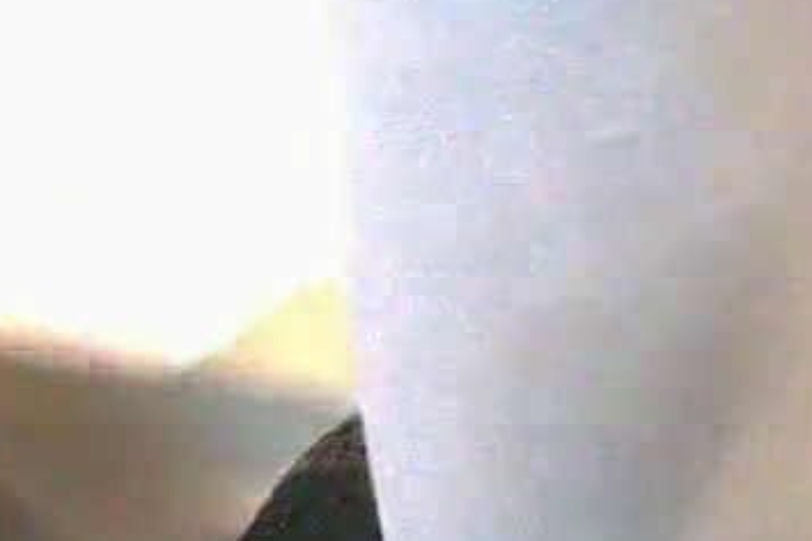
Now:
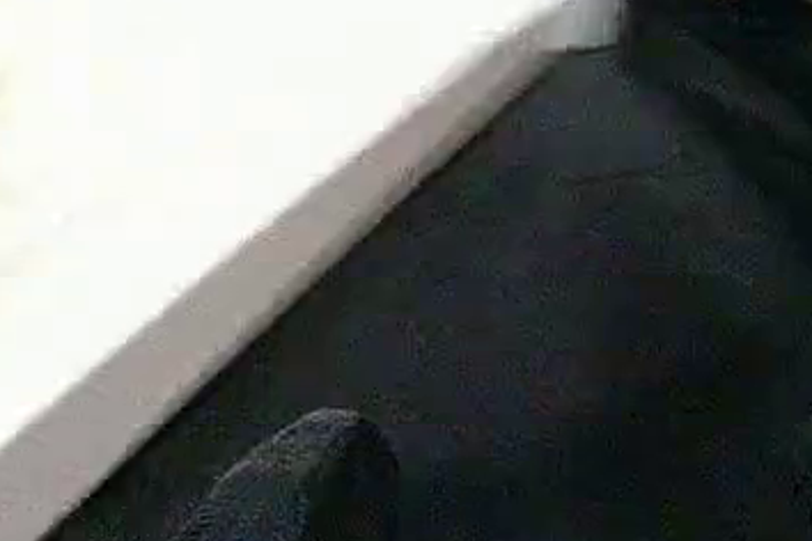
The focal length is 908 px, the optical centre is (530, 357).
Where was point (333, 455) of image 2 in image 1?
on the gripper
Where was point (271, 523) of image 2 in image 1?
on the gripper
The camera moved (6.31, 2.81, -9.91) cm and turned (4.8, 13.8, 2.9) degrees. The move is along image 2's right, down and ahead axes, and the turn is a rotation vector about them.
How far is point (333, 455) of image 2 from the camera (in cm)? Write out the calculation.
In image 1: it moves with the camera, so can't triangulate
Depth by eye ≈ 8.9 cm
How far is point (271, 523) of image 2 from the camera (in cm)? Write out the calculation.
In image 1: it moves with the camera, so can't triangulate
Depth by eye ≈ 7.9 cm
